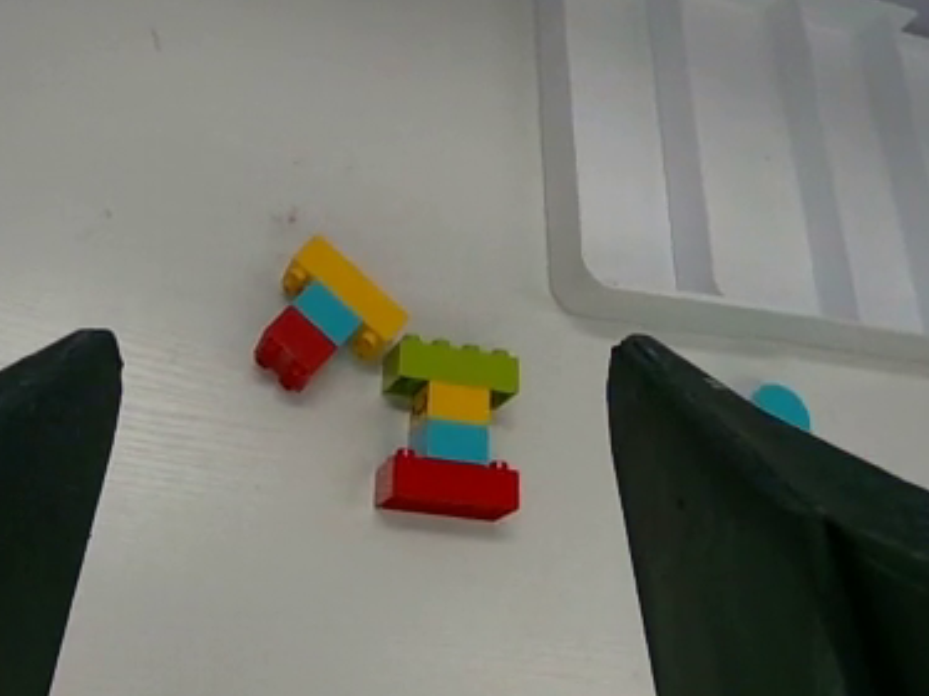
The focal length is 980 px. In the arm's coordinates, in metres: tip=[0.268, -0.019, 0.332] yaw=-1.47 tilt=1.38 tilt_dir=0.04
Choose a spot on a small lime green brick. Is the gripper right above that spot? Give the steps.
Small lime green brick: pixel (416, 364)
Going straight down, the gripper lands at: (164, 609)
Gap right in the picture ~ 0.105 m
Gap up in the picture ~ 0.113 m
Picture right, in the arm's axes = (cos(yaw), sin(yaw)) = (cos(-1.47), sin(-1.47)) = (0.101, -0.995)
Picture up, in the arm's axes = (-sin(yaw), cos(yaw)) = (0.995, 0.101)
Move = gap right * picture right + gap up * picture up = 0.105 * (0.101, -0.995) + 0.113 * (0.995, 0.101) = (0.123, -0.093) m
Target = tip + move = (0.268, -0.019) + (0.123, -0.093) = (0.391, -0.112) m
Length of the move = sqrt(0.123**2 + (-0.093)**2) = 0.154 m
Lined up (within 0.02 m)? 0.154 >= 0.02, so no
